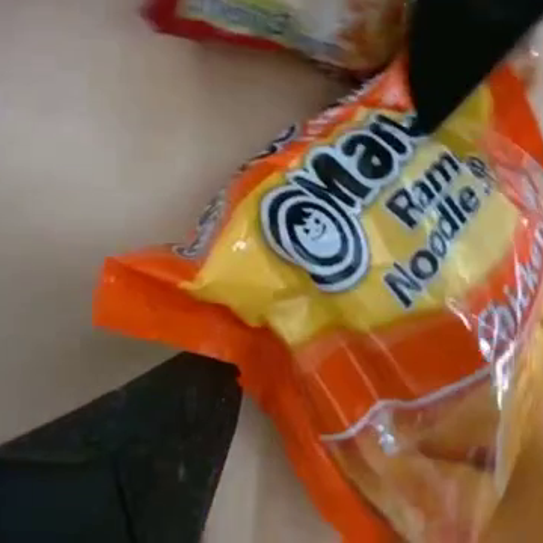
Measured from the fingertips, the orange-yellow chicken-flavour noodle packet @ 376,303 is 0.7 inches away.
